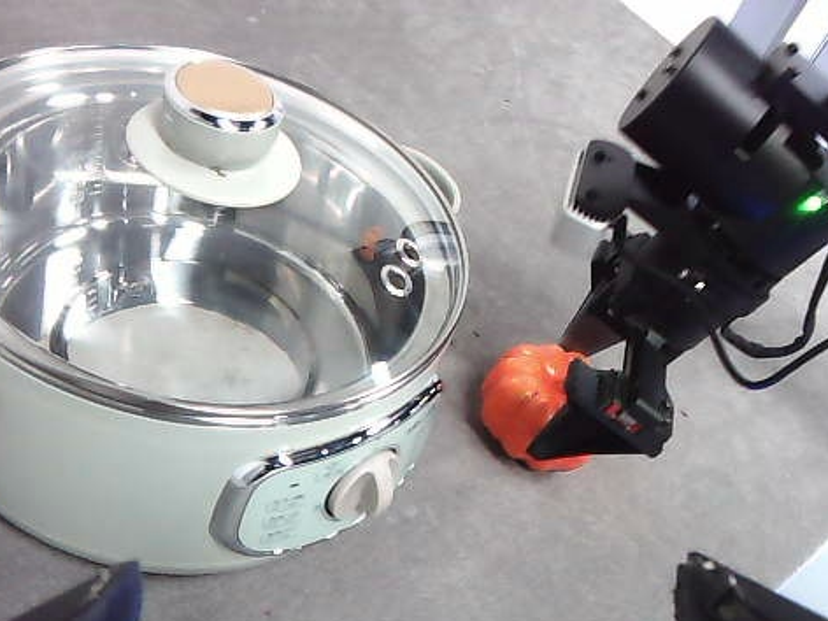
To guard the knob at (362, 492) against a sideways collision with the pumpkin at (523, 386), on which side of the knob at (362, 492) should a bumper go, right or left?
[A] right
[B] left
[A] right

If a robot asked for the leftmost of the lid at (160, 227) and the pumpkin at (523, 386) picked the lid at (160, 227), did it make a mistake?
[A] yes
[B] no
[B] no

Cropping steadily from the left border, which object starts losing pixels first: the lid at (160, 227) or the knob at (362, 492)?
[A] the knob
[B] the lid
[B] the lid

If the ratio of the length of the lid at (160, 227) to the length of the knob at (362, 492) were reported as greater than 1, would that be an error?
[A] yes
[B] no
[B] no

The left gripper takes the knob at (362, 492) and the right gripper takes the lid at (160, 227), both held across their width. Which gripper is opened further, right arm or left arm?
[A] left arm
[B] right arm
[B] right arm

